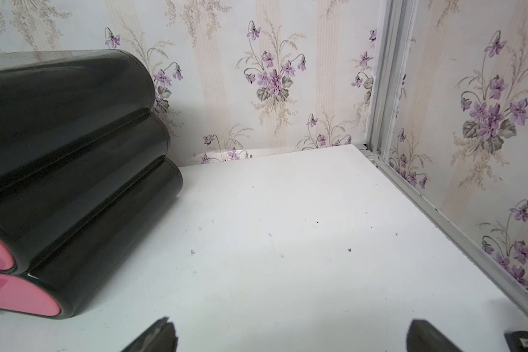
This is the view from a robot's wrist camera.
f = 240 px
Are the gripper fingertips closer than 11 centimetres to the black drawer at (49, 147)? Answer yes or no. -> No.
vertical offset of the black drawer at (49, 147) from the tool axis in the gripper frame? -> Up 3.3 centimetres.
